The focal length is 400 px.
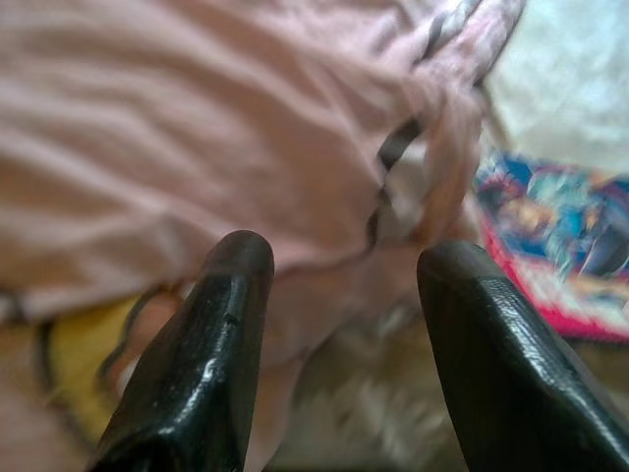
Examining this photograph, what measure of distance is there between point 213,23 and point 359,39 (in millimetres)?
163

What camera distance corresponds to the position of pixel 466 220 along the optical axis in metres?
0.23

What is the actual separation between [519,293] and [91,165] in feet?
0.43

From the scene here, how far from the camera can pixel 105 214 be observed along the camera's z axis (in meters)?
0.13

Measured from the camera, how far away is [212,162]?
155 millimetres

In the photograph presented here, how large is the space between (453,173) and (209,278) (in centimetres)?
17.7

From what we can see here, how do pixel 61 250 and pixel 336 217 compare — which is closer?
pixel 61 250

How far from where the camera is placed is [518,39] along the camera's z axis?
1.466ft

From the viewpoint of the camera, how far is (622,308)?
0.939 ft

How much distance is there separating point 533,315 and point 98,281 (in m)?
0.12

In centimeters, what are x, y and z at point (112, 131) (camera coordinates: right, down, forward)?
(-7.2, -4.0, 14.1)

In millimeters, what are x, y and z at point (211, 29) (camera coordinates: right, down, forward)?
(-43, -91, 166)

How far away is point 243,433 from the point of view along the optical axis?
72mm

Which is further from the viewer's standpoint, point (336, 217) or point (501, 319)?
point (336, 217)

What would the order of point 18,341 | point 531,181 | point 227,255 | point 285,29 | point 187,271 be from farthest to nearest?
point 531,181 > point 285,29 > point 187,271 > point 18,341 > point 227,255

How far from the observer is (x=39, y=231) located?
11.9 cm

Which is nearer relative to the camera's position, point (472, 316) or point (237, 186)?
point (472, 316)

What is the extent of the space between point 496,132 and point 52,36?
336 millimetres

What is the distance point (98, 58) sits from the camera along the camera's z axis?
0.15m

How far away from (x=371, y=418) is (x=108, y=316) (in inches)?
6.77

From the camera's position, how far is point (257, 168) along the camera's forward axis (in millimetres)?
163

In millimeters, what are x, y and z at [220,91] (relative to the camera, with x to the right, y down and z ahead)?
(-38, -62, 160)

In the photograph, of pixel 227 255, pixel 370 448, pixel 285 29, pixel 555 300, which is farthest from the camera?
pixel 555 300
